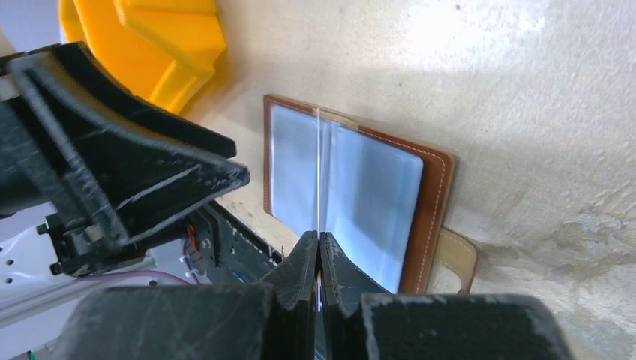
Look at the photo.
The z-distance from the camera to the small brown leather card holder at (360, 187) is 19.1 cm.
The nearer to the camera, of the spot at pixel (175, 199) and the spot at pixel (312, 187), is the spot at pixel (175, 199).
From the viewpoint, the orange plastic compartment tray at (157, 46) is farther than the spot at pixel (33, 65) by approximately 10.4 cm.
